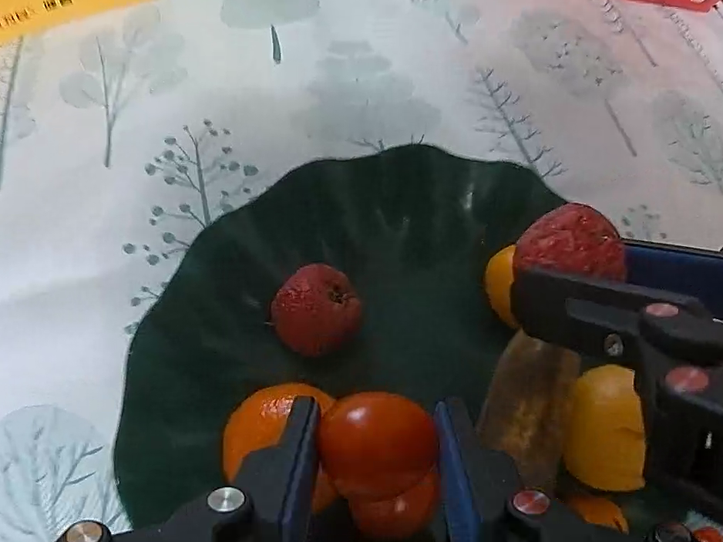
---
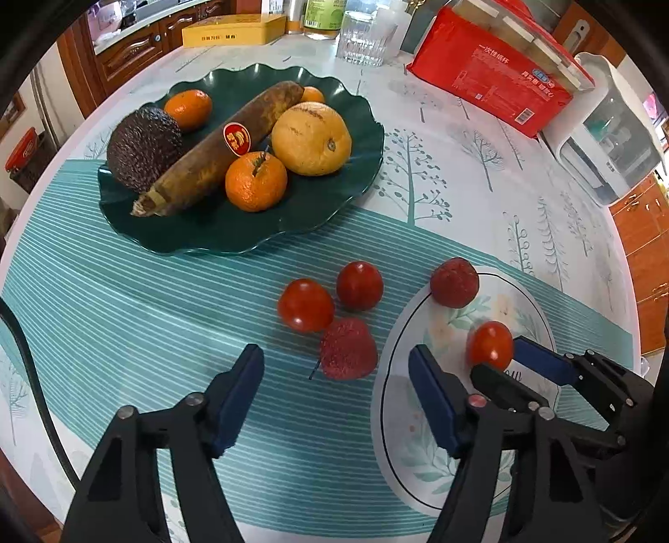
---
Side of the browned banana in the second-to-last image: right.
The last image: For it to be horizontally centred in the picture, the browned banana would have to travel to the right.
